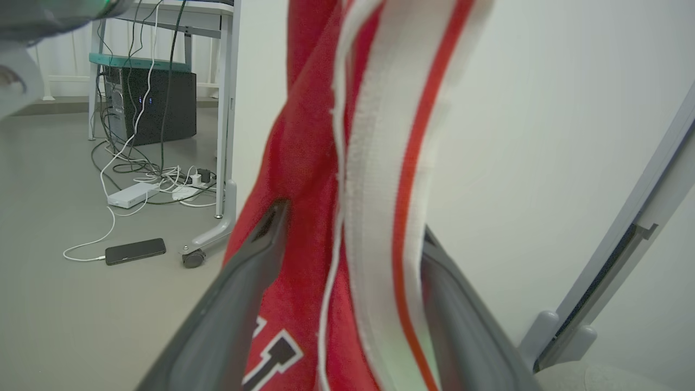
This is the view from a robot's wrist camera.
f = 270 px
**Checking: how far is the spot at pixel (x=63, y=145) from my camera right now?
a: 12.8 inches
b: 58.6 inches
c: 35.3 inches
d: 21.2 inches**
b

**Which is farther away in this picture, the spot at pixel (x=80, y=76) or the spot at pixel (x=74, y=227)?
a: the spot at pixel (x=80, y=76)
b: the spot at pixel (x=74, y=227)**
a

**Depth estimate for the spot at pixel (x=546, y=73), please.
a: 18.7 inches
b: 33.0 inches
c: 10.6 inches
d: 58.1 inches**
a

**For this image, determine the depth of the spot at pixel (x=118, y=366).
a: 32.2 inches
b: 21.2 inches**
b

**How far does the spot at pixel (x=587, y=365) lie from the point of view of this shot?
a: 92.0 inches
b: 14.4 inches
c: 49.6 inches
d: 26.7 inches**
b

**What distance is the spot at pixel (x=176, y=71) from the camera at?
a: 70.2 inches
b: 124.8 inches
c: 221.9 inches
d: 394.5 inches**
a

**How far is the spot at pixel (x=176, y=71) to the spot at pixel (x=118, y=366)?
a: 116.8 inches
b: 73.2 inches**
b

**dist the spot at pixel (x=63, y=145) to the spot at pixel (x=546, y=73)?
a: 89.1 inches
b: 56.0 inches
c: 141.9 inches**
a

